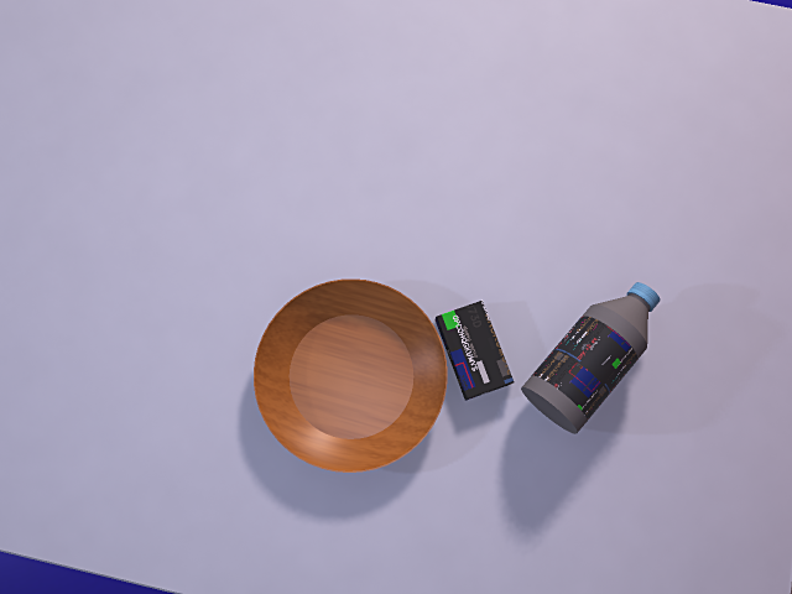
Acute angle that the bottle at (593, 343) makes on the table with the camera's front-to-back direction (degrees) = 37
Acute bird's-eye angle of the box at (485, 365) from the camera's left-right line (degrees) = 70
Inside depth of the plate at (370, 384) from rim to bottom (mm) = 24
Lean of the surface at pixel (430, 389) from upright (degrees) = 53
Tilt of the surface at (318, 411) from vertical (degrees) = 90
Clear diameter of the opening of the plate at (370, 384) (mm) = 191
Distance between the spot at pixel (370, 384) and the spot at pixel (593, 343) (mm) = 225
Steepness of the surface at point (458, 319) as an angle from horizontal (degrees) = 0
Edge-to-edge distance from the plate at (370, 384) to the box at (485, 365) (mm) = 8
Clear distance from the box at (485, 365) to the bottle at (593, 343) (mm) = 10
